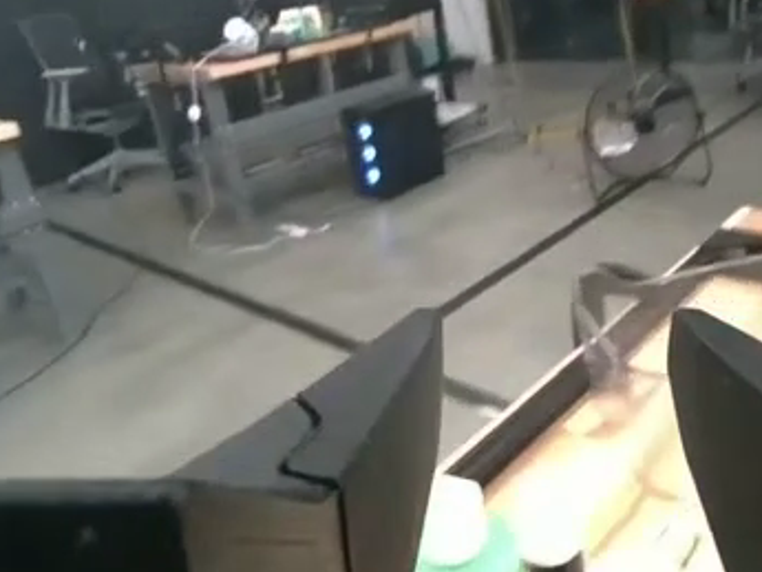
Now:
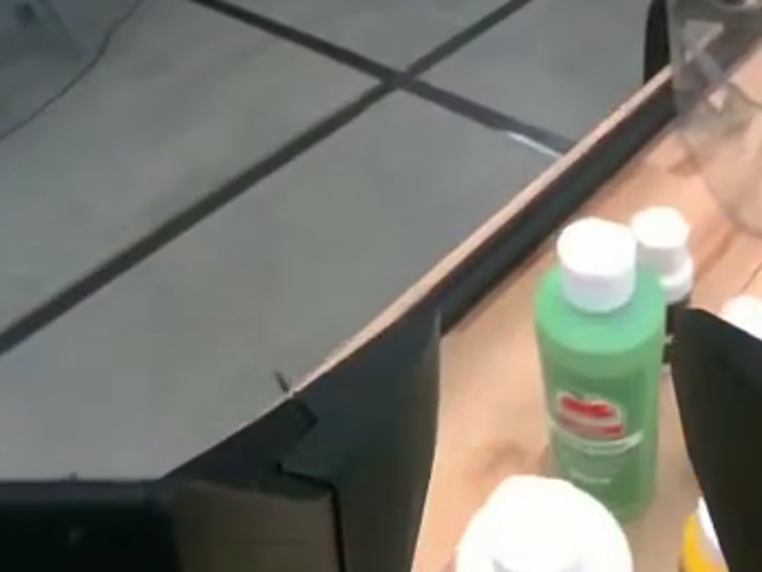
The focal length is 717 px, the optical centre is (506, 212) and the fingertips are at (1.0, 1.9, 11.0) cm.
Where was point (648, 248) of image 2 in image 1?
[558, 513]
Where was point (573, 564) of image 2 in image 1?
out of view
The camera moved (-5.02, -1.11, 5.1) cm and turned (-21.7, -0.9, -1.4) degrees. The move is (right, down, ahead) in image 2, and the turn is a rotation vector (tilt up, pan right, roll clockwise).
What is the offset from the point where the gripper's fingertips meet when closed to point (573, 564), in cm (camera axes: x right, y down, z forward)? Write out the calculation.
In image 1: out of view, so can't triangulate
Depth by eye ≈ 17.7 cm
Right of the camera = (x - centre x) * depth / focal length = (573 - 506) * 17.7 / 717 = 1.7 cm
Down from the camera = (y - centre y) * depth / focal length = (564 - 212) * 17.7 / 717 = 8.7 cm
Offset = (right, down, depth) - fingertips = (1.7, 8.7, 17.7) - (1.0, 1.9, 11.0) = (0.7, 6.8, 6.7) cm
Would closing now pinch that exact spot? no
